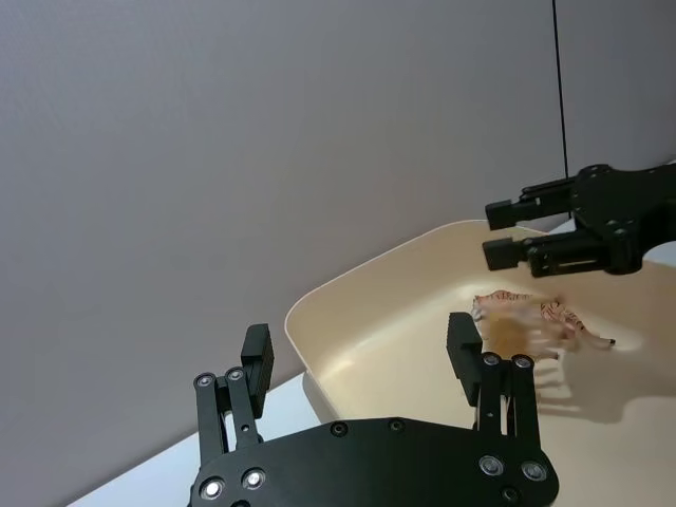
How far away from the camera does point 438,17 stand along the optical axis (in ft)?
1.283

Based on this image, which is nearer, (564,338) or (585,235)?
(585,235)

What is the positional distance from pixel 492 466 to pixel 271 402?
0.321 metres

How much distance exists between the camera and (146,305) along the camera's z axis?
0.334m

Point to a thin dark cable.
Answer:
(560, 91)

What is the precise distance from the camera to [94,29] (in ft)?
0.902

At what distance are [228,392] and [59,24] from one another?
0.874 feet

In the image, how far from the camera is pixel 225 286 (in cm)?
36.2

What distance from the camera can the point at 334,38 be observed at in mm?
351

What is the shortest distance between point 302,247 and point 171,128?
0.149 m

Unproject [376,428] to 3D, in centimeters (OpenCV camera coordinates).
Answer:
(1.1, 5.3, 12.1)

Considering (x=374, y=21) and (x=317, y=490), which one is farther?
(x=374, y=21)

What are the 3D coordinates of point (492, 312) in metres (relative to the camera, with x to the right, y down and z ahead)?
(0.144, 0.061, 0.391)

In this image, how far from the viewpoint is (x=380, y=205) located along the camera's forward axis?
1.362 ft

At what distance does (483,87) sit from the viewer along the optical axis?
0.434 metres

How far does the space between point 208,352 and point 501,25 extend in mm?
431

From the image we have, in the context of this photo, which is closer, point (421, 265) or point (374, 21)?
point (374, 21)

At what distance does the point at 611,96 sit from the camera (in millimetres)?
524
